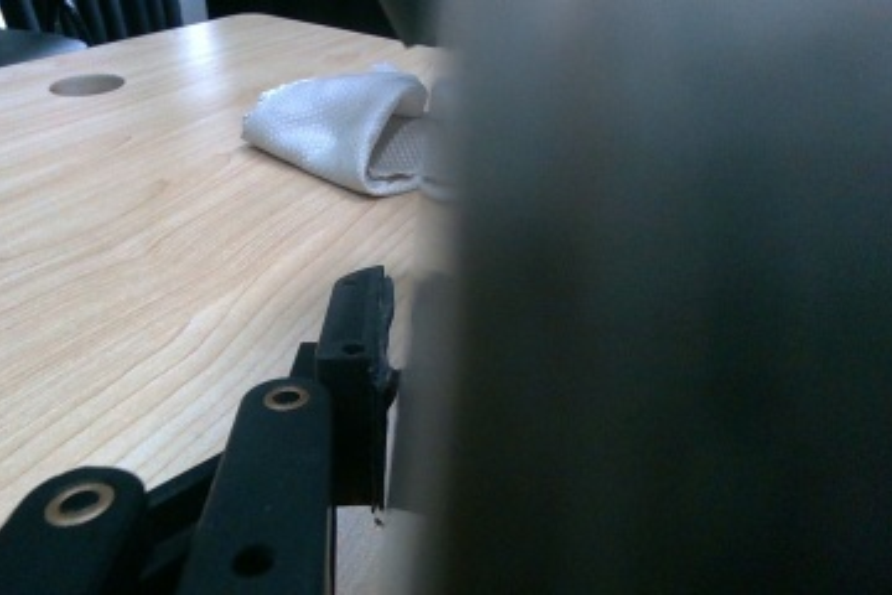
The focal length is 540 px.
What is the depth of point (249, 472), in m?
0.065
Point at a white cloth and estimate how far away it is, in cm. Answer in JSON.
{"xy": [340, 125], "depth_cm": 27.3}
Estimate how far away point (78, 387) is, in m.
0.166
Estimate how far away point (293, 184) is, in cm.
27.4
